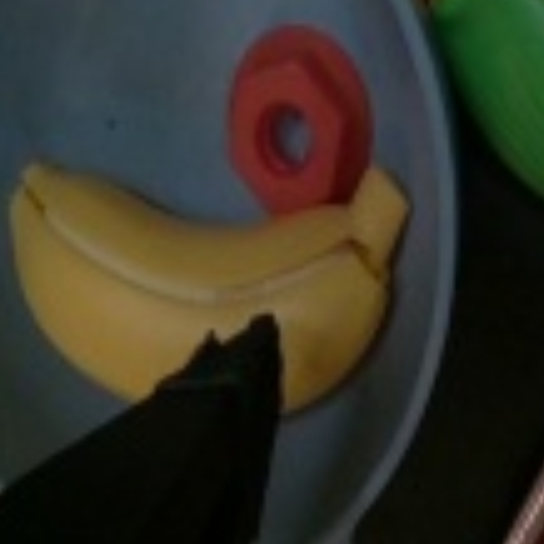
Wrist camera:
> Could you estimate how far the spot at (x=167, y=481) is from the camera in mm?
93 mm
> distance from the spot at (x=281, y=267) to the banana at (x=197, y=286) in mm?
19 mm
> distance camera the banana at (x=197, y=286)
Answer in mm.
175 mm
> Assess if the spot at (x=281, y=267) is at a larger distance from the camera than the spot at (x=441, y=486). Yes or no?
no
